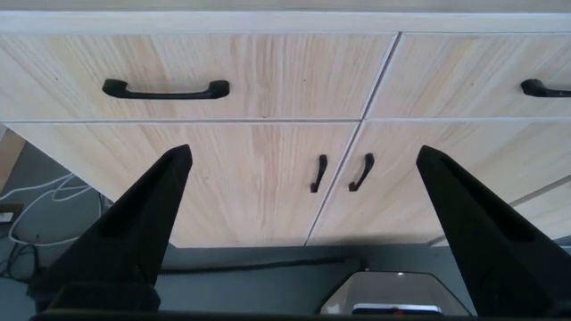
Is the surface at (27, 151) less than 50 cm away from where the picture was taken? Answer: No.
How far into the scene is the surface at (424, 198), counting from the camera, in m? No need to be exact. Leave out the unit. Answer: 0.63
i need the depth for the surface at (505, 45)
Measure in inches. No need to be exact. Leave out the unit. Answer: 11
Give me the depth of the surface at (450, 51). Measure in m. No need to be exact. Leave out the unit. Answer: 0.28
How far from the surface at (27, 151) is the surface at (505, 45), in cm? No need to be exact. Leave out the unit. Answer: 141
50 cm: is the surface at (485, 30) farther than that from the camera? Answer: No.
